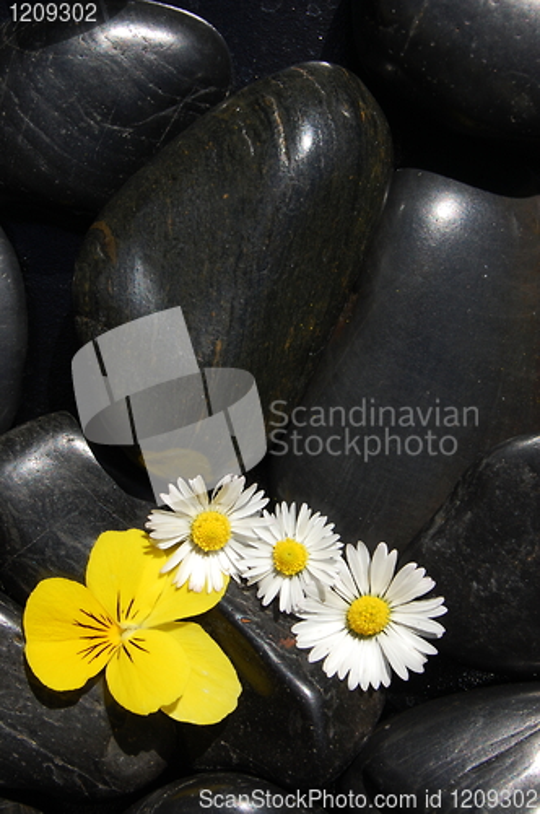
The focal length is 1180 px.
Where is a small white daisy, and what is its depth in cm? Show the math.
Location: (371, 621)
Edge pixels: (309, 660), (425, 575)
Apparent size = sqrt((425 - 309)^2 + (660 - 575)^2) = 144 px
True size ≈ 2.6 cm
Distance from the camera = focal length * true size / apparent size = 1180 * 2.6 / 144 = 21.3 cm
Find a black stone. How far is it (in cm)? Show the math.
Location: (246, 227)
Edge pixels: (87, 341), (370, 96)
Apparent size = sqrt((370 - 87)^2 + (341 - 96)^2) = 374 px
True size ≈ 6.8 cm
Distance from the camera = focal length * true size / apparent size = 1180 * 6.8 / 374 = 21.5 cm
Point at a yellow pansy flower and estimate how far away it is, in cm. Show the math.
Location: (130, 634)
Edge pixels: (39, 583), (238, 695)
Apparent size = sqrt((238 - 39)^2 + (695 - 583)^2) = 228 px
True size ≈ 4.2 cm
Distance from the camera = focal length * true size / apparent size = 1180 * 4.2 / 228 = 21.7 cm
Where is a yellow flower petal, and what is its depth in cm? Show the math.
Location: (140, 582)
Edge pixels: (91, 551), (195, 614)
Apparent size = sqrt((195 - 91)^2 + (614 - 551)^2) = 122 px
True size ≈ 2.2 cm
Distance from the camera = focal length * true size / apparent size = 1180 * 2.2 / 122 = 21.3 cm
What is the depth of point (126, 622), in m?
0.217
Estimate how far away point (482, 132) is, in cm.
21.9
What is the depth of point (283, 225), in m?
0.213
